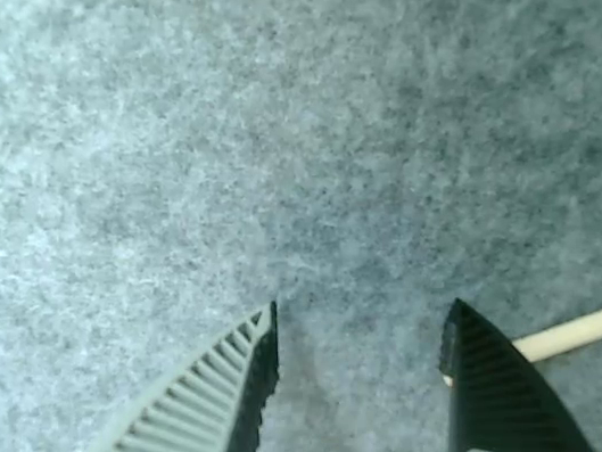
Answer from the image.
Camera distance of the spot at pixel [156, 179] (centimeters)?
Depth: 12.3 centimeters.
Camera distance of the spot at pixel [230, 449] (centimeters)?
Depth: 8.2 centimeters.
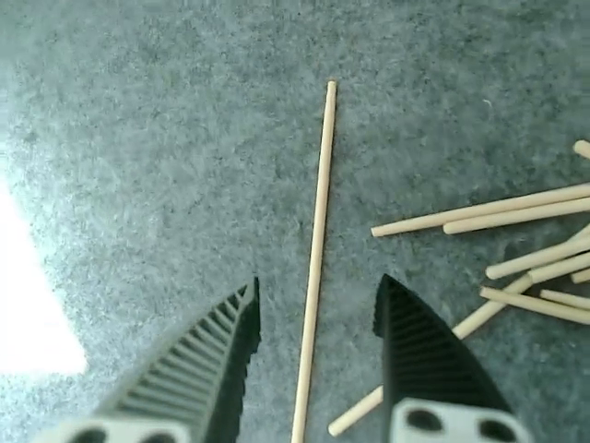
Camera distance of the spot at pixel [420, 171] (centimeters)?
Depth: 20.7 centimeters.
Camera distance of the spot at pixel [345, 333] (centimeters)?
Depth: 20.7 centimeters.
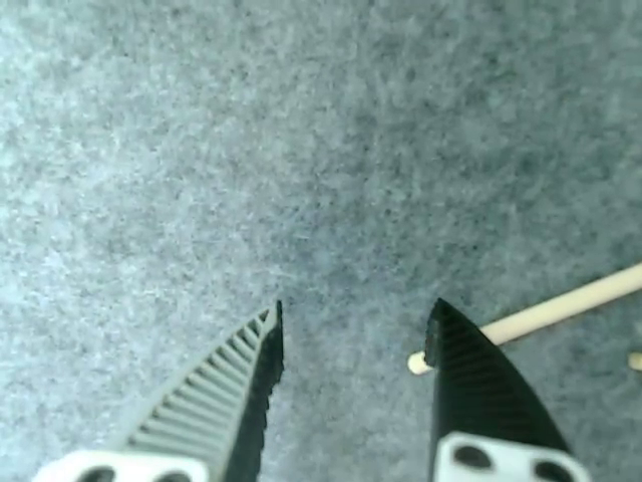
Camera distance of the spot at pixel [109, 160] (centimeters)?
Depth: 12.1 centimeters.
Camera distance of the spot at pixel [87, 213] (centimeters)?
Depth: 12.5 centimeters.
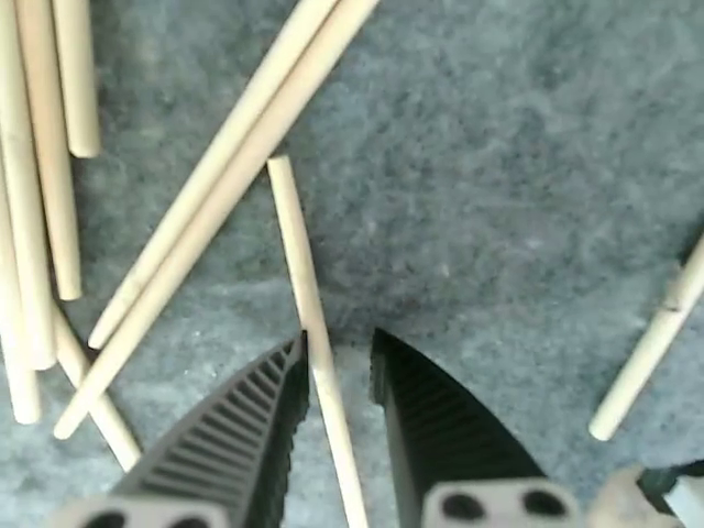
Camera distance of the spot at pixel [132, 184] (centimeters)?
Depth: 10.9 centimeters.
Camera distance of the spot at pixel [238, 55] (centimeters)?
Depth: 9.9 centimeters.
